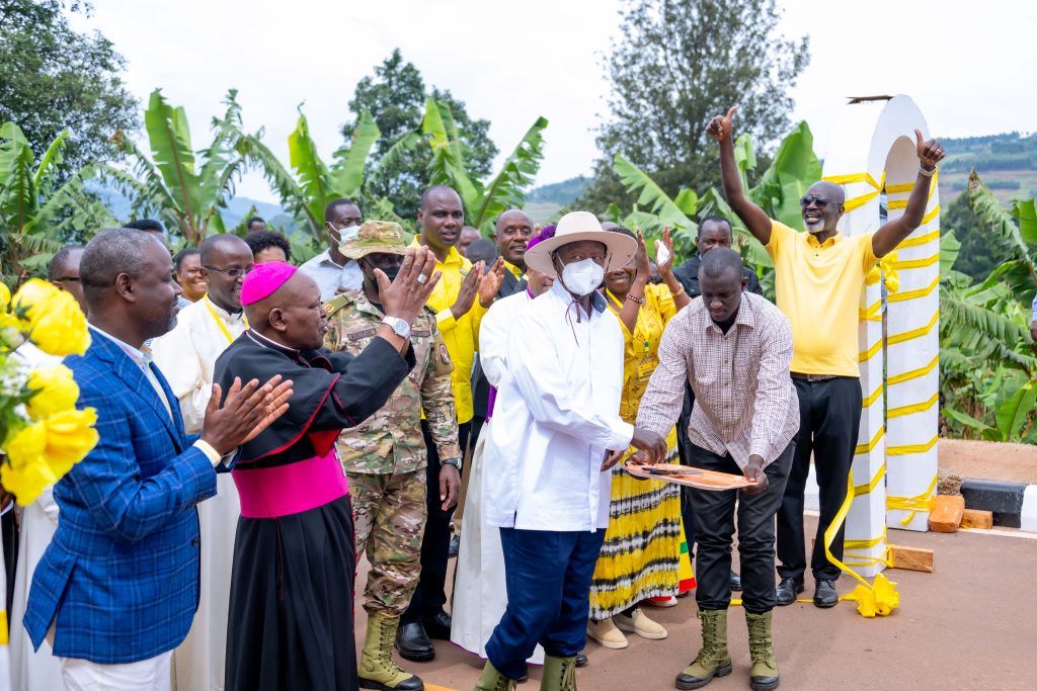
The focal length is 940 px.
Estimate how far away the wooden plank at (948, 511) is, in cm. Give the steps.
Edge pixels: (946, 494), (946, 533)
Physical size ≈ 31.1 cm
Size in the image = 533 - 494 = 39 px
Distance = focal length · physical size / size in the image = 940 · 31.1 / 39 = 749.6 cm
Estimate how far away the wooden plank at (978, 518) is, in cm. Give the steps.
Edge pixels: (961, 518), (992, 520)
Physical size ≈ 25.4 cm
Size in the image = √((992 - 961)² + (520 - 518)²) = 31 px
Distance = focal length · physical size / size in the image = 940 · 25.4 / 31 = 770.2 cm
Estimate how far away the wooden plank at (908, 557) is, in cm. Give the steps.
Edge pixels: (888, 556), (934, 561)
Physical size ≈ 32.7 cm
Size in the image = √((934 - 888)² + (561 - 556)²) = 46 px
Distance = focal length · physical size / size in the image = 940 · 32.7 / 46 = 668.2 cm
